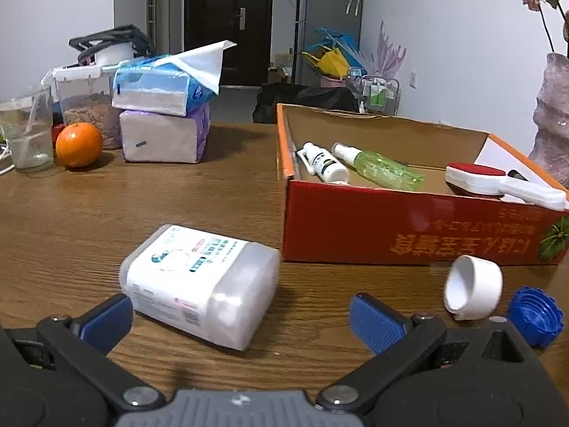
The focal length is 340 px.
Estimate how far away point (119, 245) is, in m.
0.276
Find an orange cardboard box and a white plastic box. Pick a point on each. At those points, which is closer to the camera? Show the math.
Orange cardboard box: at (361, 221), depth ≈ 23.7 cm
White plastic box: at (209, 285), depth ≈ 18.0 cm
Depths: 18.0 < 23.7
Closer: white plastic box
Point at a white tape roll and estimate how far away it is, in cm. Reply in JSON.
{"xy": [473, 290], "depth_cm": 18.4}
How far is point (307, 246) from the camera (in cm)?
25.3
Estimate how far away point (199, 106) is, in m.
0.410
